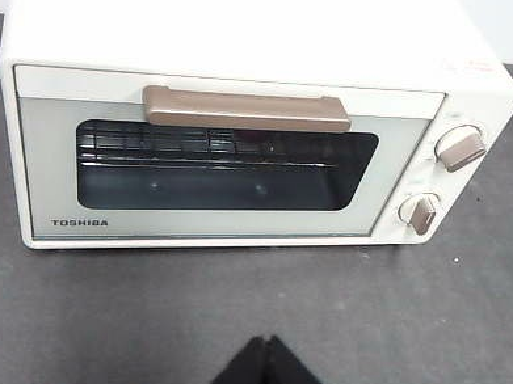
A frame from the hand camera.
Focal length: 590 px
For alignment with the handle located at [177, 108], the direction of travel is left.
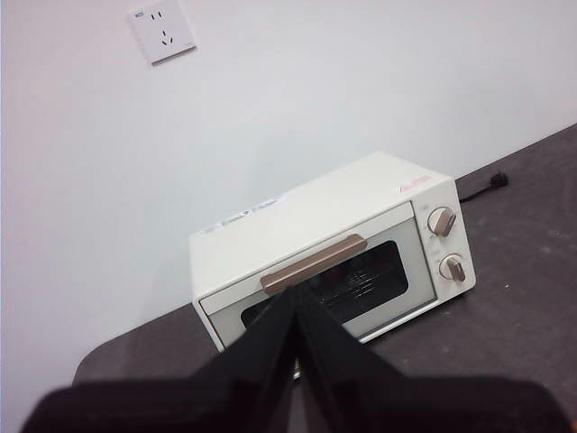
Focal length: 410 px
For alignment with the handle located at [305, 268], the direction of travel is right.
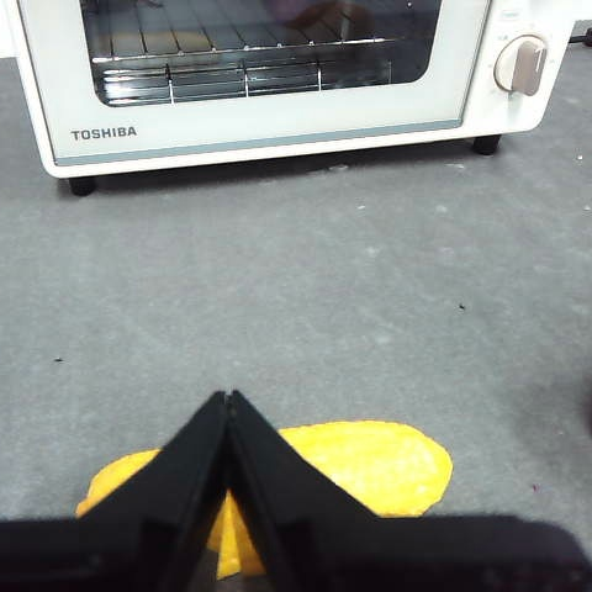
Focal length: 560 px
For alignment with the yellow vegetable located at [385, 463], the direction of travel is right.
